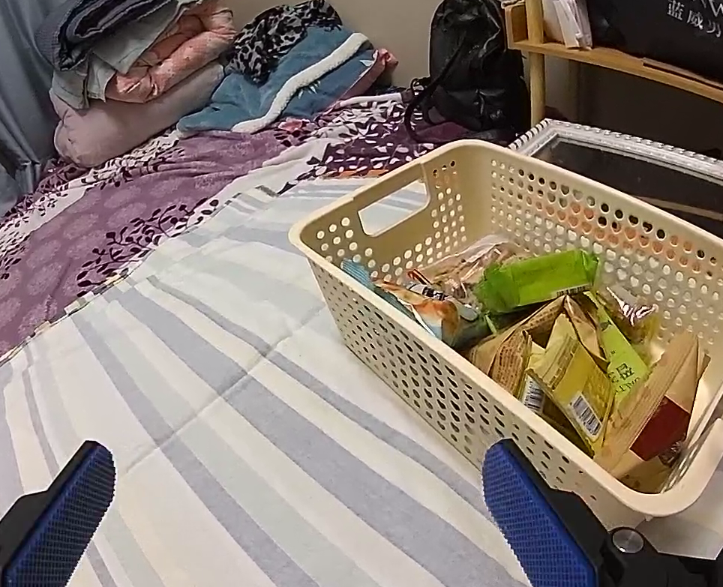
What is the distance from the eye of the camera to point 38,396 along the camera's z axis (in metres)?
0.396

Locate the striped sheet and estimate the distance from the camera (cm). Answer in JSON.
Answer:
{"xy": [225, 501], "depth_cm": 27.1}

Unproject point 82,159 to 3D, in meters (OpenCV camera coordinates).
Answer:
(-0.819, -0.419, 1.163)

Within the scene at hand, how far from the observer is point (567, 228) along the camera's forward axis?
1.073 ft

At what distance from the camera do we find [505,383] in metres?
0.235

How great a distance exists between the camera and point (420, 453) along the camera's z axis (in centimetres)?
27.2

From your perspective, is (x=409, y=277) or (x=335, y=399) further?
(x=409, y=277)

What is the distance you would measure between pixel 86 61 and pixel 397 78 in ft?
2.908

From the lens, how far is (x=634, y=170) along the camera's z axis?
534 millimetres

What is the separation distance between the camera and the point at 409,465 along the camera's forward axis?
0.881ft

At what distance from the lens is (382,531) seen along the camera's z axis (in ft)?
0.785

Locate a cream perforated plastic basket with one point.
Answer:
[697,276]

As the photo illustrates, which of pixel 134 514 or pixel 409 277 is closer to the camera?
pixel 134 514

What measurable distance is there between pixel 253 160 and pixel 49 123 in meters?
0.933

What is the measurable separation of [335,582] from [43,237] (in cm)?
106.2

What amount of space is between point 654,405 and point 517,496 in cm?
11.0

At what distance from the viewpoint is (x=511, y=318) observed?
0.273 m

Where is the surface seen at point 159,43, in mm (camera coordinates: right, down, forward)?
(-559, -745, 1112)

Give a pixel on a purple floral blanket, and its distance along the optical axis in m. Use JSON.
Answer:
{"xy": [0, 291], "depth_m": 0.762}

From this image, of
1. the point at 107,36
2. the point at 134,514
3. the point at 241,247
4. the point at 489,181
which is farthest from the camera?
the point at 107,36
